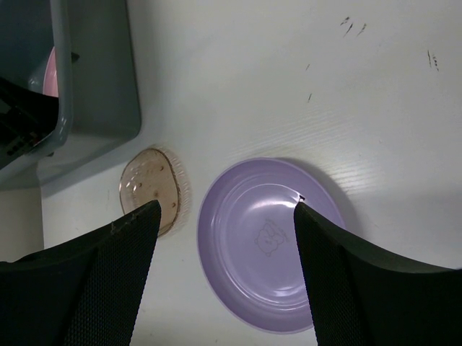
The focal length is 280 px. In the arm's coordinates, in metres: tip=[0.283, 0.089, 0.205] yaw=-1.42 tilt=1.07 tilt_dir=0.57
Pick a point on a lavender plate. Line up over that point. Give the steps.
Lavender plate: at (246, 231)
Where the gripper would land: (340, 198)
Error right in the picture ≈ -0.117 m
Error up in the picture ≈ -0.045 m
Picture right, in the arm's axes = (cos(yaw), sin(yaw)) = (cos(-1.42), sin(-1.42)) = (0.150, -0.989)
Picture up, in the arm's axes = (-sin(yaw), cos(yaw)) = (0.989, 0.150)
Move = error right × picture right + error up × picture up = -0.117 × (0.150, -0.989) + (-0.045) × (0.989, 0.150) = (-0.062, 0.109) m
Goal = tip + move = (0.283, 0.089) + (-0.062, 0.109) = (0.221, 0.198) m
Distance to move = √((-0.062)² + 0.109²) = 0.125 m
Lined up before the move (within 0.02 m)? 0.125 ≥ 0.02, so no
